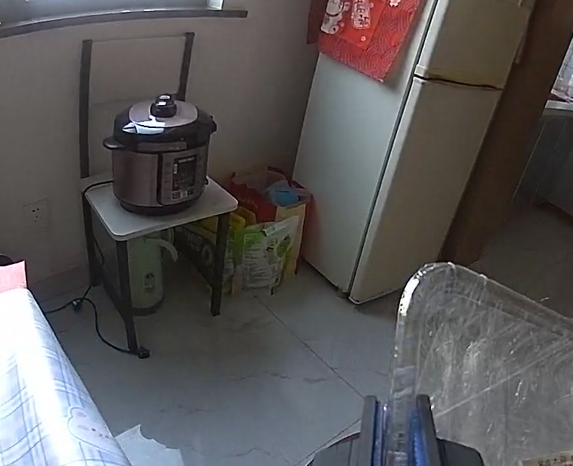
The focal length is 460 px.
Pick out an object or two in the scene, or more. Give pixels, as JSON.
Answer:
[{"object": "clear plastic tray", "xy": [541, 417]}]

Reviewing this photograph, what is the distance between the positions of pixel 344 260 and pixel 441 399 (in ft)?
4.934

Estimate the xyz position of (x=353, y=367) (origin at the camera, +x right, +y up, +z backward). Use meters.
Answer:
(0.210, -0.430, -1.410)

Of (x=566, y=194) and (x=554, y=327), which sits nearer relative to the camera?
(x=554, y=327)

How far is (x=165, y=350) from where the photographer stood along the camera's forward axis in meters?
1.371

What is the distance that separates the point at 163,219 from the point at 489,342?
44.08 inches

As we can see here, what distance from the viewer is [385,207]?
56.18 inches

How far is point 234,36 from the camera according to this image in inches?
57.11

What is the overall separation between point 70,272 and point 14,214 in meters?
0.324

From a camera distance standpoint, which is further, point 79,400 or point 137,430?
point 137,430

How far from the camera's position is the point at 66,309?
1450 mm

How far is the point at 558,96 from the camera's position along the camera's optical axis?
2.488 meters

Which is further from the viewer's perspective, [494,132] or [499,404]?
[494,132]

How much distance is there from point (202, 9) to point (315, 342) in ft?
3.803

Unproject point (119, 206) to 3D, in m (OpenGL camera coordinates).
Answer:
(-0.475, 0.087, -1.229)

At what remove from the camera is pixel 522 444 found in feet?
0.450

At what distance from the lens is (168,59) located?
135.9 cm

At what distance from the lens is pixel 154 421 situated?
115.1cm
